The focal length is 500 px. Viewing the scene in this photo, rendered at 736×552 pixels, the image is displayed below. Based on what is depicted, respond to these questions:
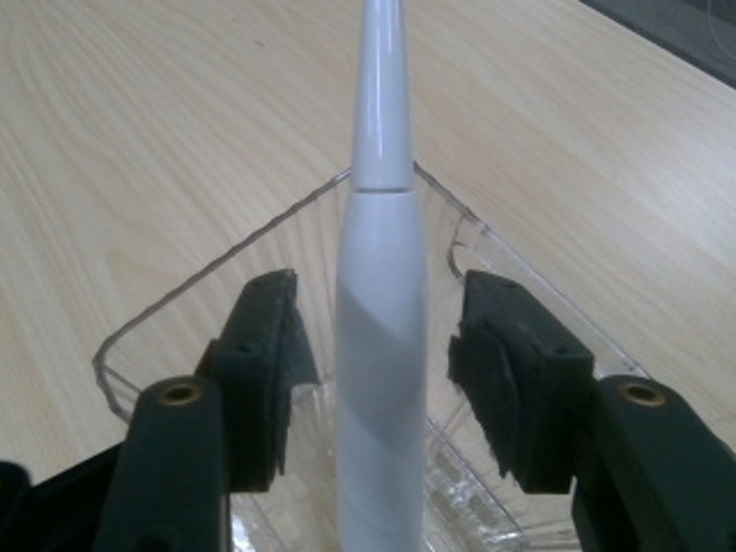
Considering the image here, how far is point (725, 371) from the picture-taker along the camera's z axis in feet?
0.744

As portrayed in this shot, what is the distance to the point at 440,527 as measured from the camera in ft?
0.624

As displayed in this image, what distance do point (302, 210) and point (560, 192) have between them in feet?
0.669

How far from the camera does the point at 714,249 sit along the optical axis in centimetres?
25.8

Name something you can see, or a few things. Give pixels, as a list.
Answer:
- white electric toothbrush (380, 346)
- clear plastic container (192, 288)

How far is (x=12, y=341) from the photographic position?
22.0 cm

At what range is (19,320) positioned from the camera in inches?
8.87

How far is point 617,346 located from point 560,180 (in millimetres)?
97

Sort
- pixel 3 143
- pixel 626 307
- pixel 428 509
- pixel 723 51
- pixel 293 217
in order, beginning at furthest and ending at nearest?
pixel 723 51
pixel 3 143
pixel 626 307
pixel 428 509
pixel 293 217

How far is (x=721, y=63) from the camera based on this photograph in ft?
4.293

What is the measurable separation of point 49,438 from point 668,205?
31.6 cm

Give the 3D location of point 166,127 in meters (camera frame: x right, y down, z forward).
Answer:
(-0.120, -0.089, 0.290)

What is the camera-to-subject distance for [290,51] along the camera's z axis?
32.8 centimetres

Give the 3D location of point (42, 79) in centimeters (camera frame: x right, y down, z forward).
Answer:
(-21.2, -12.9, 31.0)

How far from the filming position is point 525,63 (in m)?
0.326

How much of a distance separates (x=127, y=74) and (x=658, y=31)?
1.494m

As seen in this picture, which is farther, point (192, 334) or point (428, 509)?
point (192, 334)

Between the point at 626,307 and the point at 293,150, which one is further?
the point at 293,150
